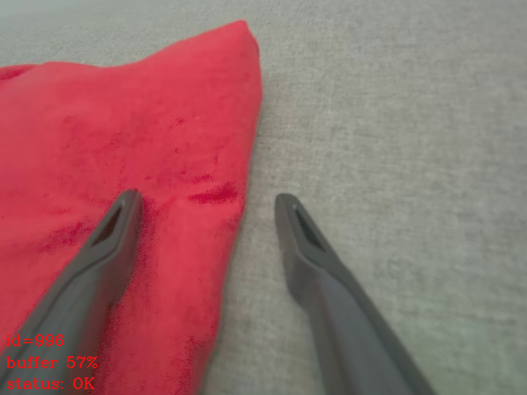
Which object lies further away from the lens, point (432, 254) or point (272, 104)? point (272, 104)
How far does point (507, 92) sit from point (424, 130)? approx. 3.8 cm
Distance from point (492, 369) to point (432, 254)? approx. 3.0 cm
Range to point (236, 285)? approx. 9.9 cm
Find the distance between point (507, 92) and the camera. approx. 13.7 cm
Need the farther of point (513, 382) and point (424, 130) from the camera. point (424, 130)
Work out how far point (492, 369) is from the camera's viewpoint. approx. 8.4 cm
